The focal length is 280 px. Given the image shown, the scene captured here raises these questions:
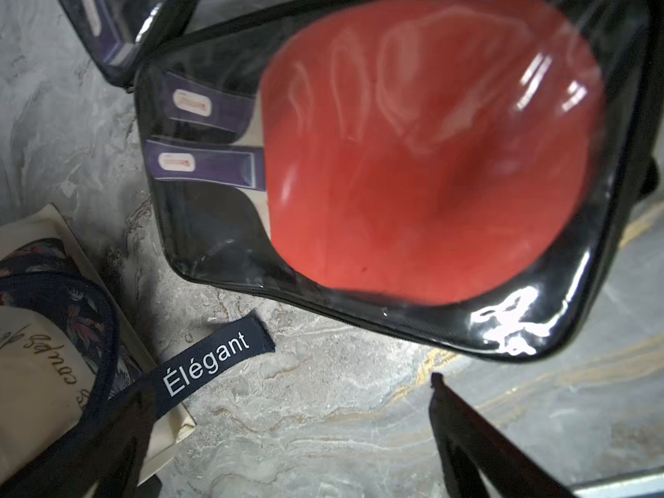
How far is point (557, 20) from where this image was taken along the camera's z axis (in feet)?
0.38

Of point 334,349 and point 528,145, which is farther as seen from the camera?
point 334,349

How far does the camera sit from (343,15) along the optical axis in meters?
0.14

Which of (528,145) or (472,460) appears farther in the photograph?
(528,145)

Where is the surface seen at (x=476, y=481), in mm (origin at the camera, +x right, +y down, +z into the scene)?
(42, 64, 89)

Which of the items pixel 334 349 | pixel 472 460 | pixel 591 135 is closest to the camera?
pixel 472 460

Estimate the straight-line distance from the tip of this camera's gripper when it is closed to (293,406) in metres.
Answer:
0.20

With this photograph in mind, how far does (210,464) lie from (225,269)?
0.29m

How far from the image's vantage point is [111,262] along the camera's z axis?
0.32 metres

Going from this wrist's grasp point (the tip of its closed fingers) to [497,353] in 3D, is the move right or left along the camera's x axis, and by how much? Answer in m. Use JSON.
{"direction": "right", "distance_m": 0.093}

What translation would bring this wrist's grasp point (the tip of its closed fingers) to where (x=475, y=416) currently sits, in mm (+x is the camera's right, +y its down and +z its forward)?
(52, -5, -9)

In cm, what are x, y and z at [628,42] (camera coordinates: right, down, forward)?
(10.4, -6.8, 11.2)

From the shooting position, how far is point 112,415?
6.6cm

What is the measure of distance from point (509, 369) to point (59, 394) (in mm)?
303

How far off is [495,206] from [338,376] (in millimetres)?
170

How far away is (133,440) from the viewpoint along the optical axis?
0.243 ft

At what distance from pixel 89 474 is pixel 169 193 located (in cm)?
18.9

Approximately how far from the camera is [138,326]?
0.33 meters

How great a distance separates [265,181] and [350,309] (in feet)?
0.32

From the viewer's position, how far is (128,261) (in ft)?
1.00

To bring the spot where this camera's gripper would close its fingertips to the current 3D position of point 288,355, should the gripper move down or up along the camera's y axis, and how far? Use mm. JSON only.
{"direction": "down", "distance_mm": 41}

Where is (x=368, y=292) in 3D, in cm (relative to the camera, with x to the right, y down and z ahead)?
(2.1, 2.5, 17.7)

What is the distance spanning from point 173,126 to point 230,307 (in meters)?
0.16

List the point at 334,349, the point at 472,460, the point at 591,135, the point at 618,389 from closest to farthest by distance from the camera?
the point at 472,460
the point at 591,135
the point at 618,389
the point at 334,349

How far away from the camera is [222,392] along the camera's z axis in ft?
0.99

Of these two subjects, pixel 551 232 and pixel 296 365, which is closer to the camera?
pixel 551 232

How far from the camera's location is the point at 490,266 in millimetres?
146
